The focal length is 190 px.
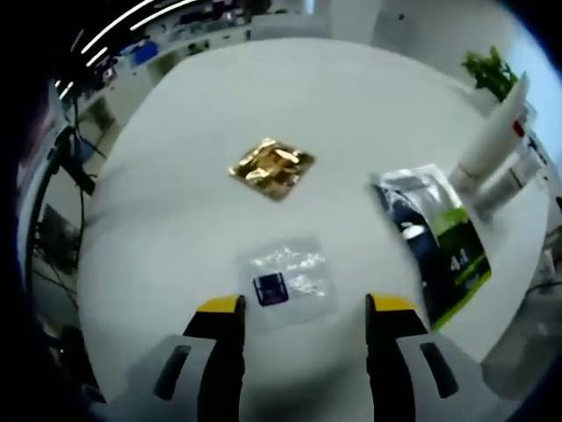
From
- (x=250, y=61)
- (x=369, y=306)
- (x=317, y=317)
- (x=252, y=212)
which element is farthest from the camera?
(x=250, y=61)

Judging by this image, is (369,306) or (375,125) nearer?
(369,306)

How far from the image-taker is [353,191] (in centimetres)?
16.5

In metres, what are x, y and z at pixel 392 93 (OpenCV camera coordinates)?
(0.194, -0.253, 0.287)

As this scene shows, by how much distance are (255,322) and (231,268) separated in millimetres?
44

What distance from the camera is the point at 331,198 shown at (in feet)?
0.528

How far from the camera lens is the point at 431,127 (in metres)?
0.240

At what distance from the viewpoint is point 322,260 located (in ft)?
0.446

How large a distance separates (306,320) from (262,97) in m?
0.295

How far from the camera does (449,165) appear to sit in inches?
7.69

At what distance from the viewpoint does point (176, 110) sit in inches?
9.46

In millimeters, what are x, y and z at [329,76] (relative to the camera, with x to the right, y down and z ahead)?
(63, -282, 297)

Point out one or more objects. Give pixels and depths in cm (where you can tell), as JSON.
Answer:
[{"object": "white table", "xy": [203, 220], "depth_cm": 14.8}, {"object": "blue label", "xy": [271, 290], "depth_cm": 12.4}, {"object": "white tube", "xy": [496, 132]}, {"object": "gold sachet", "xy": [272, 170], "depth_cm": 17.2}]

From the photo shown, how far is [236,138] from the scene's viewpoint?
7.70 inches

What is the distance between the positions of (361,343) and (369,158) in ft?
0.579

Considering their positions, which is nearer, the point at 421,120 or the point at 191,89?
the point at 421,120

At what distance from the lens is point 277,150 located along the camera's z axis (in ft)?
0.606

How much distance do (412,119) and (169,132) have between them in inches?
15.34
